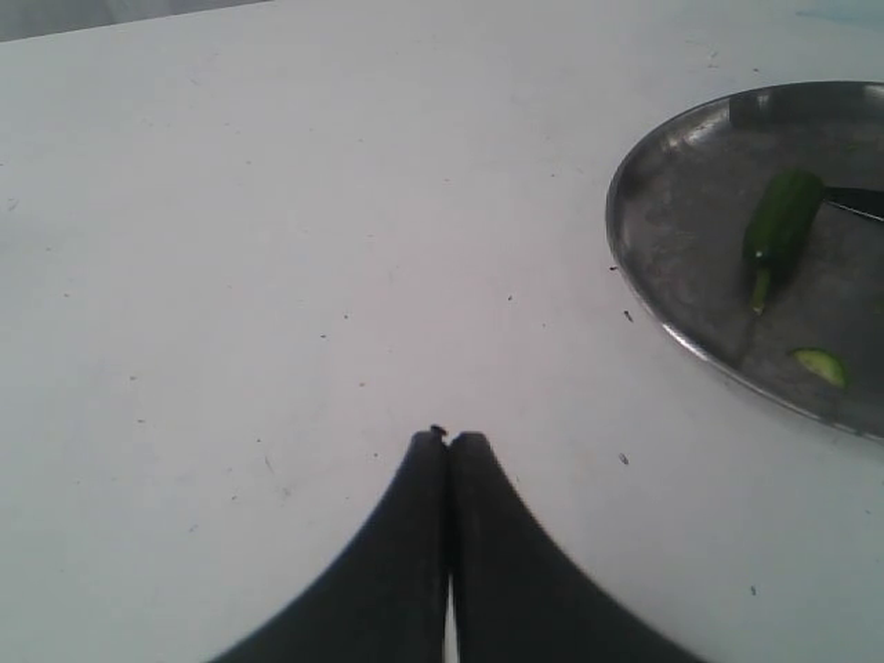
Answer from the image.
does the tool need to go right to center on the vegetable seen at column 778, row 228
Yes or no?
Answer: Yes.
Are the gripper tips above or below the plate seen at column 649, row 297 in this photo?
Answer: In the photo, the gripper tips are below the plate seen at column 649, row 297.
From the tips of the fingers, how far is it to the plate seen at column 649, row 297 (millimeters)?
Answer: The gap from the gripper tips to the plate seen at column 649, row 297 is around 207 mm.
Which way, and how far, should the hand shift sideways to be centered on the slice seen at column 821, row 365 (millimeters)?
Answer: Lining my fingers up with the slice seen at column 821, row 365 takes a sideways move of 149 mm right.
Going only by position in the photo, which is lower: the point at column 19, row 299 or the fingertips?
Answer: In the photo, the fingertips appear lower than the point at column 19, row 299.
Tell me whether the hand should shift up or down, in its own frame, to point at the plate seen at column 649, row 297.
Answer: For pointing at the plate seen at column 649, row 297, the required vertical shift in the gripper's own frame is down.
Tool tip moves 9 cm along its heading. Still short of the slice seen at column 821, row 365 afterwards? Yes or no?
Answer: Yes.
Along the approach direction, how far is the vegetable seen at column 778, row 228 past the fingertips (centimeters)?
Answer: Counting only the direction the gripper points, the vegetable seen at column 778, row 228 is ahead of the jaw tips by 20 cm.
